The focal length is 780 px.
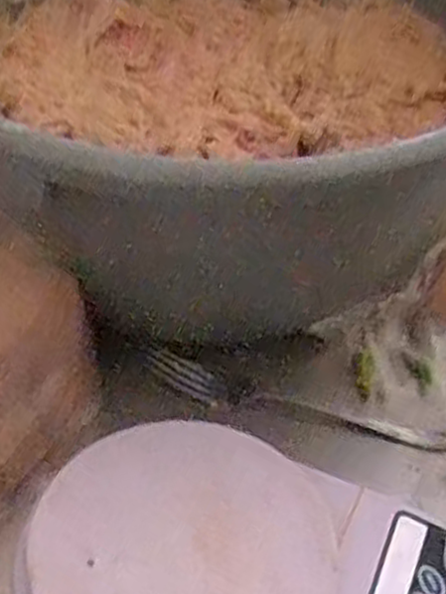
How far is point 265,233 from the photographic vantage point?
17.82 inches

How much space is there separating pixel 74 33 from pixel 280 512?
0.370m

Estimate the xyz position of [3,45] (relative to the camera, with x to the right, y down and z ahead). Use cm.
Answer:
(-14.9, -16.7, 54.9)

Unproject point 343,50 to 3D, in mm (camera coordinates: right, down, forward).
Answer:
(78, -160, 551)

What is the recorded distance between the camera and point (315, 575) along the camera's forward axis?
332mm

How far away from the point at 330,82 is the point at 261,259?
153mm

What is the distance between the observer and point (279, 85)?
54.8 centimetres

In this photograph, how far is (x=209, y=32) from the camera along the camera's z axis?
1.937 feet

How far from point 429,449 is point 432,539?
70mm

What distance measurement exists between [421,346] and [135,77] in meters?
0.266

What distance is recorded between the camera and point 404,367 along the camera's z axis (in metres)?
0.452

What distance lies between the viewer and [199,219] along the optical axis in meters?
0.447

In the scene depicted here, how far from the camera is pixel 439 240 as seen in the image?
1.541 feet

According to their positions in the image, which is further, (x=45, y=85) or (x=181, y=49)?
(x=181, y=49)

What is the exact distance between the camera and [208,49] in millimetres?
576

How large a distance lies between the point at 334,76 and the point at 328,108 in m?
0.033

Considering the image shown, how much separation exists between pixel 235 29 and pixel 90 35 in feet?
0.339

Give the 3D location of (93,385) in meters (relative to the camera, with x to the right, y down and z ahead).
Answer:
(-0.072, 0.050, 0.425)

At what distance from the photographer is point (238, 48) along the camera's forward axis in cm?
57.6
